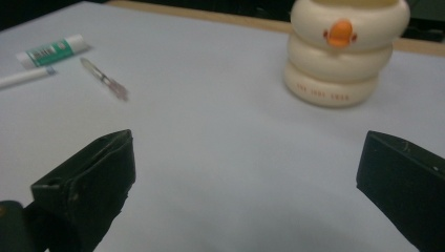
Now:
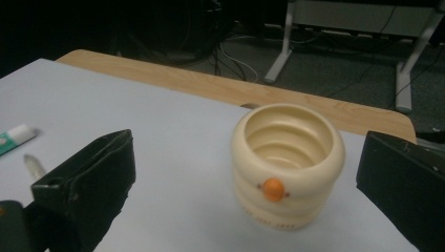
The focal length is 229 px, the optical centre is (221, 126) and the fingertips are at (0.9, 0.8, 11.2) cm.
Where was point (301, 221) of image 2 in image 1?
[357, 90]
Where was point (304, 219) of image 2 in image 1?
[361, 90]
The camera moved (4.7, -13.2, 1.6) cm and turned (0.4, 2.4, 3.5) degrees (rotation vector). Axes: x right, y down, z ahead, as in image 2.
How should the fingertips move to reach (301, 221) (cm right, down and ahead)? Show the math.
In image 1: (357, 90)
Lens distortion: small
Corrected for the turn = (357, 90) rotated by (-0.4, -2.4, -3.5) degrees = (342, 85)
Parallax in y = 85 - 221 = -136 px
Pixels from centre = 85 - 126 = -41 px
Depth = (focal length × move down - pixels from centre × move ahead) / parallax = (229 × (-13.2) - (-41) × 1.6) / (-136) = (-3022.8 - (-65.6)) / (-136) = -2957.2 / (-136) = 21.7 cm
Right of the camera = (x - centre x) × depth / focal length = (301 - 221) × 21.7 / 229 = 7.6 cm
Down from the camera = (y - centre y) × depth / focal length = (221 - 126) × 21.7 / 229 = 9.0 cm
From the fingertips = (right, down, depth) - fingertips = (7.6, 9.0, 21.7) - (0.9, 0.8, 11.2) = (6.7, 8.2, 10.5) cm
Is that point where the fingertips would close? no
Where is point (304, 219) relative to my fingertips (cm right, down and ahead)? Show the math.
In image 1: (361, 90)
Lens distortion: small
Corrected for the turn = (361, 90) rotated by (-0.4, -2.4, -3.5) degrees = (346, 85)
Parallax in y = 85 - 219 = -134 px
Pixels from centre = 85 - 126 = -41 px
Depth = (focal length × move down - pixels from centre × move ahead) / parallax = (229 × (-13.2) - (-41) × 1.6) / (-134) = (-3022.8 - (-65.6)) / (-134) = -2957.2 / (-134) = 22.1 cm
Right of the camera ≈ 8.1 cm
Down from the camera ≈ 9.1 cm
From the fingertips = (right, down, depth) - fingertips = (8.1, 9.1, 22.1) - (0.9, 0.8, 11.2) = (7.2, 8.3, 10.9) cm
Is that point where the fingertips would close? no
